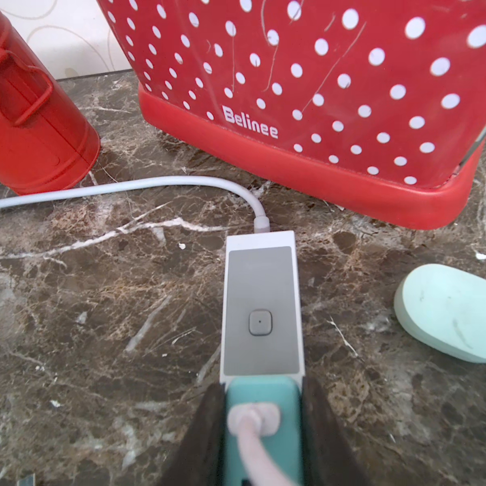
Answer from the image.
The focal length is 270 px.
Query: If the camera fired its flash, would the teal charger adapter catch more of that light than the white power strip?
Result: yes
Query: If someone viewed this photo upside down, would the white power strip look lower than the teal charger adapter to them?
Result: yes
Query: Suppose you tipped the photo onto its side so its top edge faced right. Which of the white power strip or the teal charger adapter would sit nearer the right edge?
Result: the white power strip
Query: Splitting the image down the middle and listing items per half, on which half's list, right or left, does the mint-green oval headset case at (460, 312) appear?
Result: right
